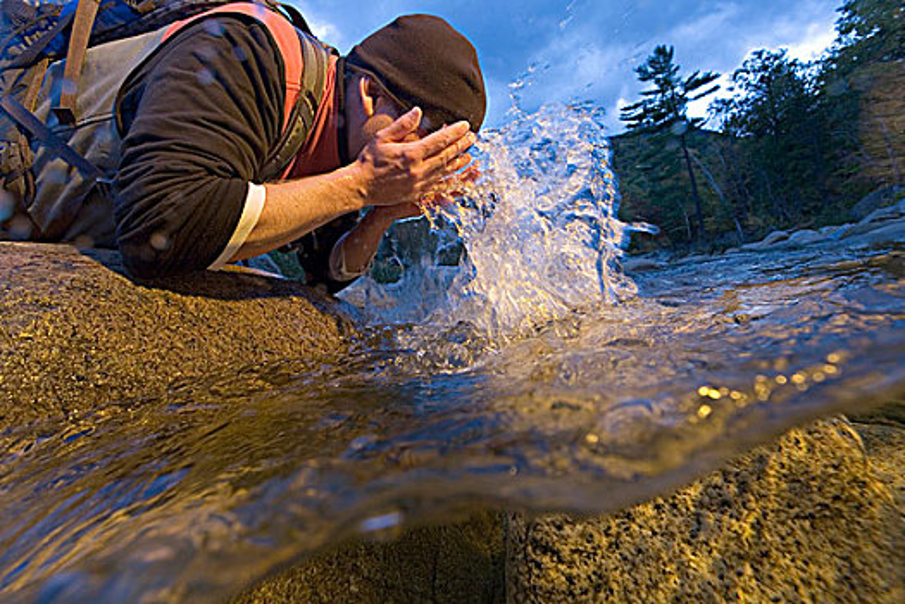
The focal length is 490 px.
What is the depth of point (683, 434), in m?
0.365
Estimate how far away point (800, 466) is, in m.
0.449
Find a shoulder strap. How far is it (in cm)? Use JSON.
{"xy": [300, 109], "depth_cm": 73.4}
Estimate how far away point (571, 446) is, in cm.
36.7
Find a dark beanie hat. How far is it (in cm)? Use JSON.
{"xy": [426, 68], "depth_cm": 78.0}
